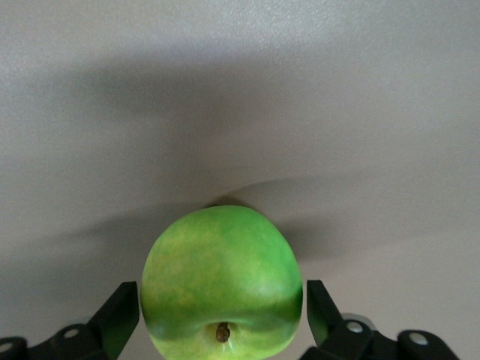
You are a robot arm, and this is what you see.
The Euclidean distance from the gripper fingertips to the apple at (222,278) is 4.3 centimetres.
